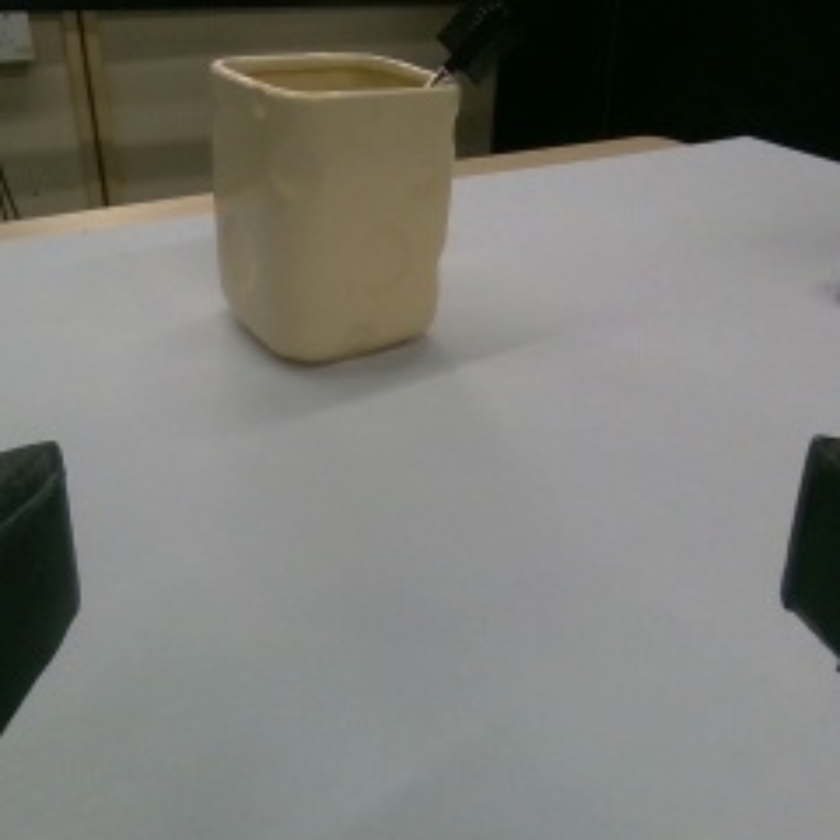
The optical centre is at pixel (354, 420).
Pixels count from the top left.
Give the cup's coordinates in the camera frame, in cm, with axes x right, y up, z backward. -0.6, 8.0, -27.8
